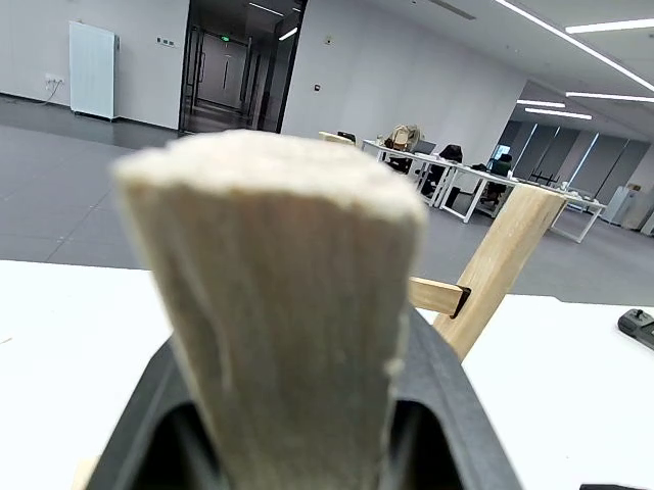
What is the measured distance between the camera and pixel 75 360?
0.267 m

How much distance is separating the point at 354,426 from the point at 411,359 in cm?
1.7

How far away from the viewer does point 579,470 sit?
0.940ft

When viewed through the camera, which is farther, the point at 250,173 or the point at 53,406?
the point at 53,406

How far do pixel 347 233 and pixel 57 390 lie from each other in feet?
1.002

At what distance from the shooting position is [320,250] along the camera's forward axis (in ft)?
0.161

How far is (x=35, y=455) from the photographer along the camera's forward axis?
201 mm

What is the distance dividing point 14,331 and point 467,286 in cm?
38.7

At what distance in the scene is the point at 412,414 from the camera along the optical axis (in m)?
0.058

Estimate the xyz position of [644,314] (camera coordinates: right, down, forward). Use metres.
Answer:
(0.620, 0.118, 0.588)

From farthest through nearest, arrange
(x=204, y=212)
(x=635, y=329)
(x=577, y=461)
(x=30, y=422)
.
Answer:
(x=635, y=329), (x=577, y=461), (x=30, y=422), (x=204, y=212)

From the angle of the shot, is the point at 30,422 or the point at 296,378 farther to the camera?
the point at 30,422

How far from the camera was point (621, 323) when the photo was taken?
573mm

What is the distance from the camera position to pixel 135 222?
4.7 cm

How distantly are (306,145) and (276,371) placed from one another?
45 mm

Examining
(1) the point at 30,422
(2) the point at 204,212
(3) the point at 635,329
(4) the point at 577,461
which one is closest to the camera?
(2) the point at 204,212

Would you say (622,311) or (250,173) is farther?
(622,311)

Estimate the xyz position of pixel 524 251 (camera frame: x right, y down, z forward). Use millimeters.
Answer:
(128, -1, 193)

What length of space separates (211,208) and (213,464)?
0.049 metres

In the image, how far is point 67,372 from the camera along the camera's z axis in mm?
256

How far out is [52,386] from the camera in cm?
24.3

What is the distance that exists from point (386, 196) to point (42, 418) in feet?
0.989

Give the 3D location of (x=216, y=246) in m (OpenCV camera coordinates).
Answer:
(-0.016, -0.001, 0.048)
